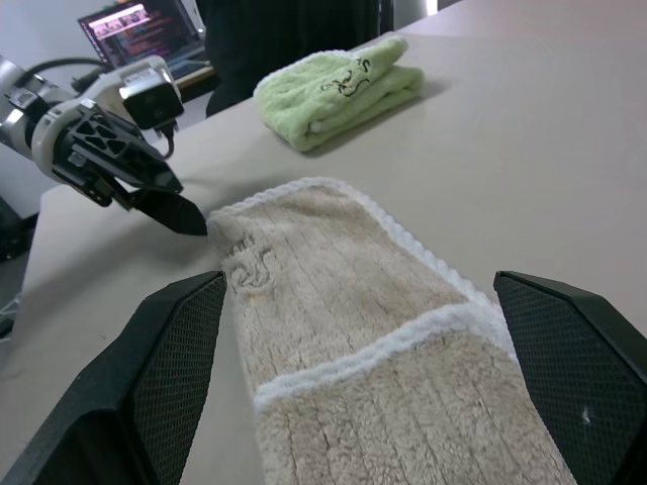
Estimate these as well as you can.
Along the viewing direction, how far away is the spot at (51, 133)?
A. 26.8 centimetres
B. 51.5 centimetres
A
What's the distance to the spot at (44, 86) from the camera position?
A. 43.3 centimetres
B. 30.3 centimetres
B
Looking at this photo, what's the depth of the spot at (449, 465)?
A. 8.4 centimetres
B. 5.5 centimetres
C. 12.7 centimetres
C
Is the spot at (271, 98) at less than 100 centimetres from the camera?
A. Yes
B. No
A
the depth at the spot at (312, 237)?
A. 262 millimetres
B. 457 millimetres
A
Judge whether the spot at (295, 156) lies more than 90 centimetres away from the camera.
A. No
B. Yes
A
